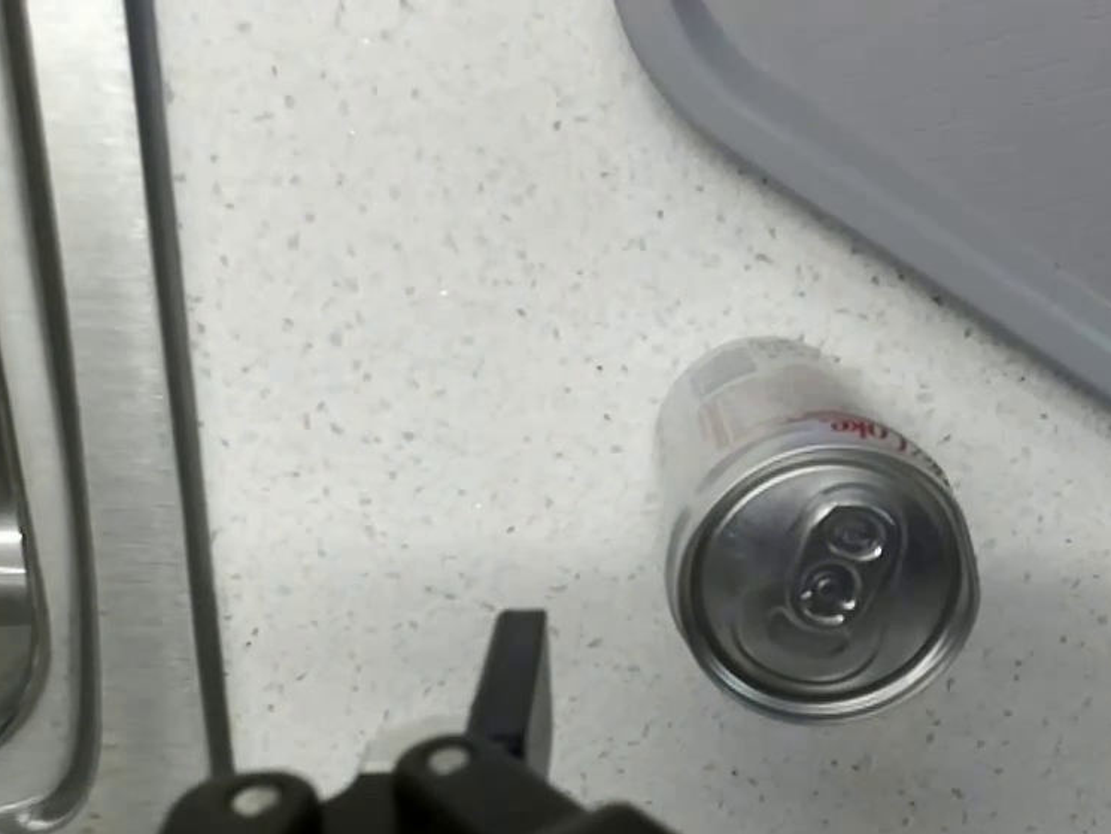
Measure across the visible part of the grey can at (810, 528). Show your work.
Real span ≈ 5.4 cm
Edge pixels: (666, 537), (964, 520)
Span in the image = √((964 - 666)² + (537 - 520)²) = 298 px
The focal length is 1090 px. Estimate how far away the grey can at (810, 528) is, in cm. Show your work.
Depth = focal length × real span / span in the image = 1090 × 5.4 / 298 = 19.8 cm
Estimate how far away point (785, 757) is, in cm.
32.3
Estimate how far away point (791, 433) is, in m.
0.19
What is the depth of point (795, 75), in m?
0.26
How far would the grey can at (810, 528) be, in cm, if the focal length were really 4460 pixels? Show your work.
Depth = focal length × real span / span in the image = 4460 × 5.4 / 298 = 80.8 cm
